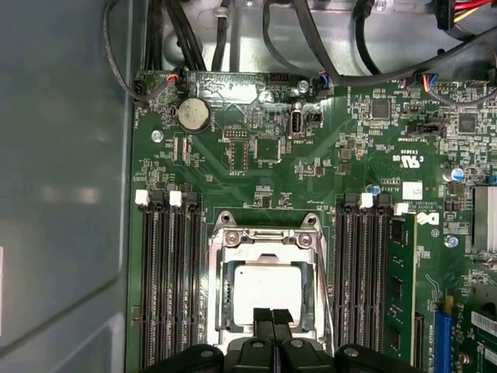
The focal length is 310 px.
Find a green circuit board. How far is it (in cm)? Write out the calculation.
Pixel: (384, 136)
Opposite edges: (131, 222), (472, 223)
Apparent size = sqrt((472 - 131)^2 + (223 - 222)^2) = 341 px
Real size ≈ 22.3 cm
Distance = focal length * real size / apparent size = 310 * 22.3 / 341 = 20.3 cm
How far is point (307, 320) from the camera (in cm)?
19.7
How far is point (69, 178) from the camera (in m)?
0.136
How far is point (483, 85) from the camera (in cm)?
20.1
